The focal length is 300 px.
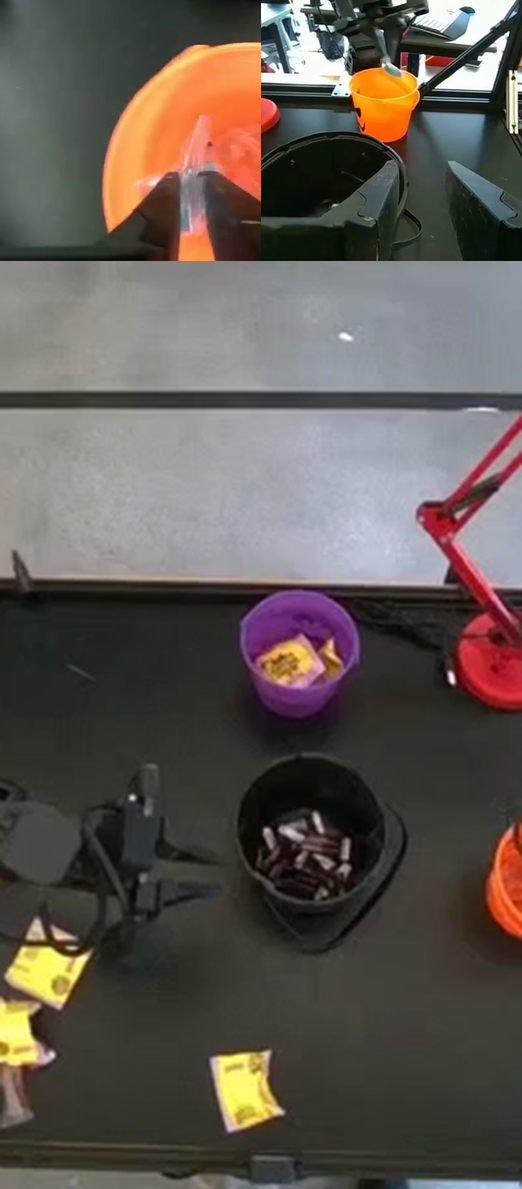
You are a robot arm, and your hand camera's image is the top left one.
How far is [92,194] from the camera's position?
30.6 cm

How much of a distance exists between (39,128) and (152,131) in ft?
0.652

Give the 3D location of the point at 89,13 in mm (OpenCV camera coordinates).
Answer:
(-43, -127, 338)

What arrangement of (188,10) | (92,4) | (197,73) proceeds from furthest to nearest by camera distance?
1. (92,4)
2. (188,10)
3. (197,73)

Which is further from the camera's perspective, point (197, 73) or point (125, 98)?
point (125, 98)

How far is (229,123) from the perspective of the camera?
0.237m

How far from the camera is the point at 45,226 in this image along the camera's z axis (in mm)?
326

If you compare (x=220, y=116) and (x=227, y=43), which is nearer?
(x=220, y=116)

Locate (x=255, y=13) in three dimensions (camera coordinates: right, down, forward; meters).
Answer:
(0.112, -0.104, 0.260)

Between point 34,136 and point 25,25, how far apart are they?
0.136m

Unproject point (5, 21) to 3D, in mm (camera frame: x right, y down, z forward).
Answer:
(-152, -133, 392)

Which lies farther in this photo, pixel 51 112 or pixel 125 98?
pixel 51 112

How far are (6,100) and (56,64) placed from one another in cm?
7.8

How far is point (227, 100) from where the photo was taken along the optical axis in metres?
0.200

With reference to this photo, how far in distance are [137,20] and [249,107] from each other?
15.9 centimetres

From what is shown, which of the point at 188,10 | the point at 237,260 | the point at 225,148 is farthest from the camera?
the point at 188,10

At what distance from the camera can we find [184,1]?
0.292 m

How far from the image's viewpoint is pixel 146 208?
0.075 meters

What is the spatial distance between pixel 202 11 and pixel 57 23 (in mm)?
168

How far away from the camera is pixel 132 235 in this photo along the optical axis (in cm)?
6.3

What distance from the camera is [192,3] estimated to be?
0.288 metres

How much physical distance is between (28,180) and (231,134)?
224 mm

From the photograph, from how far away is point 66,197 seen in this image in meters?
0.319
